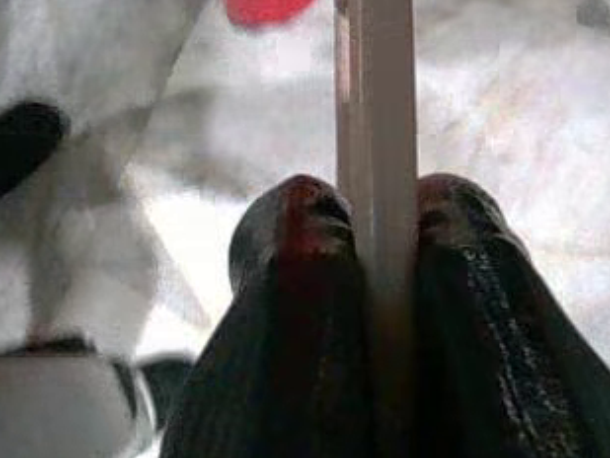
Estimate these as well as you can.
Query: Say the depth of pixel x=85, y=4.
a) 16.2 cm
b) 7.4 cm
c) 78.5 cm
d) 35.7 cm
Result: c)
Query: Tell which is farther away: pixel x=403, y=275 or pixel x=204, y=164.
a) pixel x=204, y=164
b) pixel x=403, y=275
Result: a)
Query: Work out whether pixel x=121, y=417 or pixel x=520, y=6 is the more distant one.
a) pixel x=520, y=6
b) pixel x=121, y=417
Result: a)
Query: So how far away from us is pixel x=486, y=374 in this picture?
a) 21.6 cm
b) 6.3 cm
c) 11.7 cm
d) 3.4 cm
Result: b)
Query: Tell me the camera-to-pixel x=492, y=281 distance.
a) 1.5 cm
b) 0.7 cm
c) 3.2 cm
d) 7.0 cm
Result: d)
